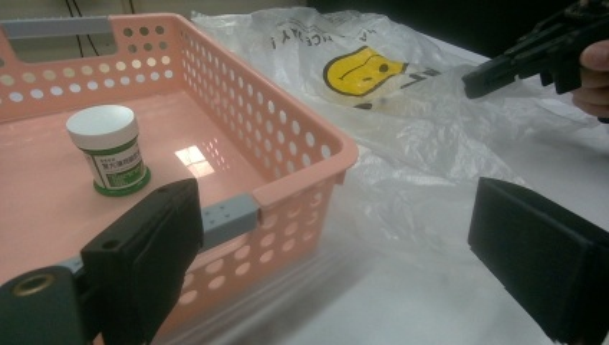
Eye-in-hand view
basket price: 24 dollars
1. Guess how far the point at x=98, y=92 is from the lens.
The range from the camera to the point at x=98, y=92 is 0.318 metres.
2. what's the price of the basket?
the basket costs 24 dollars.
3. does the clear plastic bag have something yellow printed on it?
yes, it does
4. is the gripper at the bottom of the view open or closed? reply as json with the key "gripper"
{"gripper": "open"}
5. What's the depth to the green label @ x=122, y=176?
The green label @ x=122, y=176 sits 0.222 metres from the camera.
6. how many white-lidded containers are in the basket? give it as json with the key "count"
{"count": 1}
